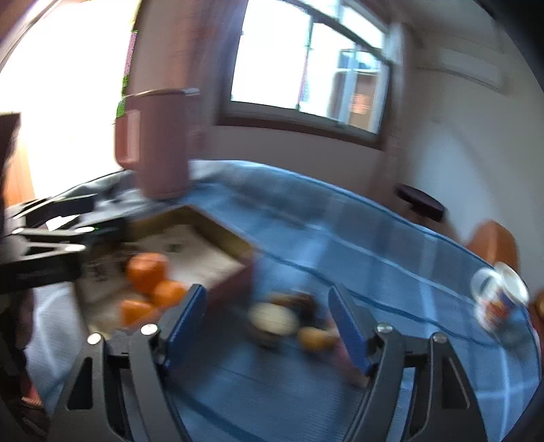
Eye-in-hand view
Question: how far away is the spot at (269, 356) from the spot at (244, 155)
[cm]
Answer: 125.4 centimetres

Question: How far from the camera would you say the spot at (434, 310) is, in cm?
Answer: 22.0 centimetres

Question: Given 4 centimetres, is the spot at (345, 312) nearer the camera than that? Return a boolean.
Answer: False

